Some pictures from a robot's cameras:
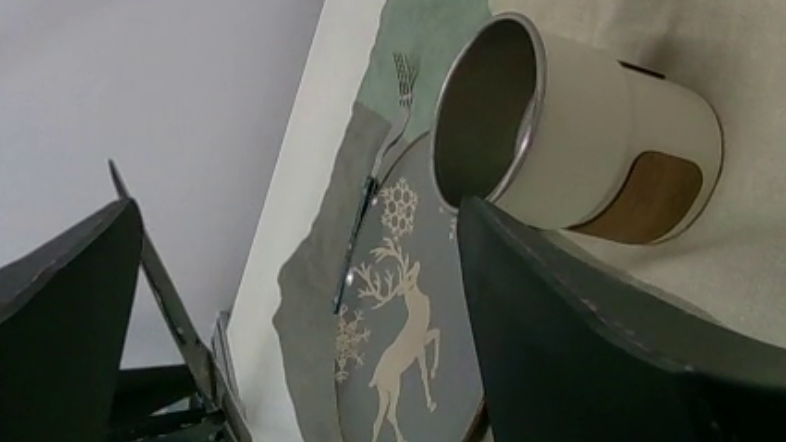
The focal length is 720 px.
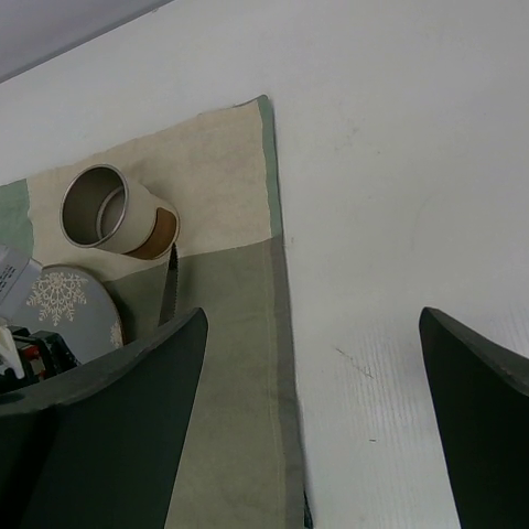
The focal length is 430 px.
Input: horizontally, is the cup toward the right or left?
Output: left
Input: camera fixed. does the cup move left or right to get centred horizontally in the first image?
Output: left
